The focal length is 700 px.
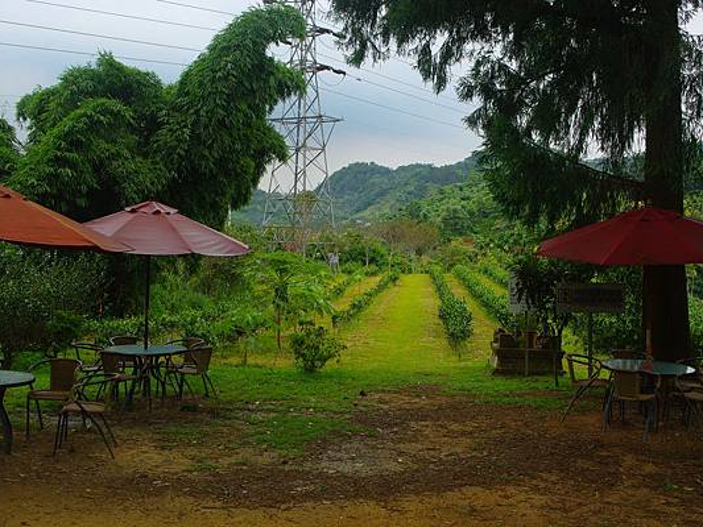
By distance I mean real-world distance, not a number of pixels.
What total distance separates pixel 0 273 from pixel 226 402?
452cm

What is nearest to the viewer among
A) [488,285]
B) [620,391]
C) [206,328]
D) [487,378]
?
[620,391]

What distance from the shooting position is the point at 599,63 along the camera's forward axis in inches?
297

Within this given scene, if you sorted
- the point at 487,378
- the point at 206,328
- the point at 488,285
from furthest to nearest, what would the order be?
the point at 488,285 → the point at 206,328 → the point at 487,378

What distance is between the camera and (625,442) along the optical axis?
242 inches

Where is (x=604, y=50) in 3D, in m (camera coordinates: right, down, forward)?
(2.69, -2.26, 7.43)

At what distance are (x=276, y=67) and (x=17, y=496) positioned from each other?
1189 centimetres

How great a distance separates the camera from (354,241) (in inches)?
1950

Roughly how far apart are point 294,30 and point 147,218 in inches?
347

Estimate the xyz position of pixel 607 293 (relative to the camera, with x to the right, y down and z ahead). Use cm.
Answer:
(312, 36, 854)

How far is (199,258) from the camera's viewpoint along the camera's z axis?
17.7 metres

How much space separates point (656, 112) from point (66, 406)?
6.21 m

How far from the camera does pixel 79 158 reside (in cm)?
1323

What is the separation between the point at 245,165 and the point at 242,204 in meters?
1.90

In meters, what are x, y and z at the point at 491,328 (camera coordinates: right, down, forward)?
(3.70, 1.73, 18.55)

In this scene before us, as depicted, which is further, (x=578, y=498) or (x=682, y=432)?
(x=682, y=432)

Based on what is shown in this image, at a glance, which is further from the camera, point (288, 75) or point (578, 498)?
point (288, 75)

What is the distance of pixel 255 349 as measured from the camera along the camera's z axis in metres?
12.3

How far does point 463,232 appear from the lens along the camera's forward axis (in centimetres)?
5733

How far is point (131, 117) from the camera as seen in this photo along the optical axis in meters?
14.3

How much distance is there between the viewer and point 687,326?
7.63m

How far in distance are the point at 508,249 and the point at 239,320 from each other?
8.96m

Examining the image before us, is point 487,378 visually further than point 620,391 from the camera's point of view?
Yes
